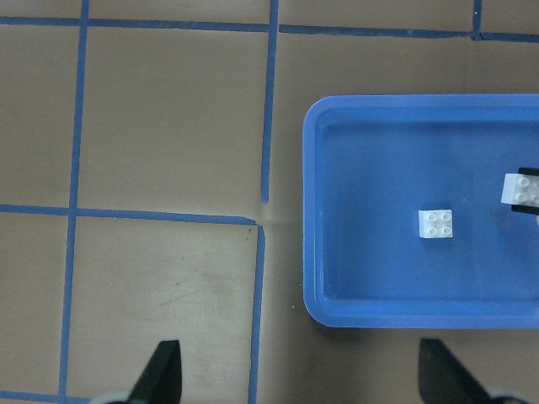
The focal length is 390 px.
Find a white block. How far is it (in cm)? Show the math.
Pixel: (434, 222)
Opposite edges: (419, 223), (451, 223)
Span in pixels = 451 - 419 = 32 px
Actual span ~ 3.6 cm
Depth = focal length * actual span / span in pixels = 390 * 3.6 / 32 = 43.9 cm
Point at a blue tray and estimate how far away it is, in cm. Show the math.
Pixel: (386, 157)
Opposite edges: (421, 95), (421, 326)
Span in pixels = 326 - 95 = 231 px
Actual span ~ 26.3 cm
Depth = focal length * actual span / span in pixels = 390 * 26.3 / 231 = 44.4 cm
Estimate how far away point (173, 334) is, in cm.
48.6
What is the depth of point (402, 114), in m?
0.463
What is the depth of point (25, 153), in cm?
49.9
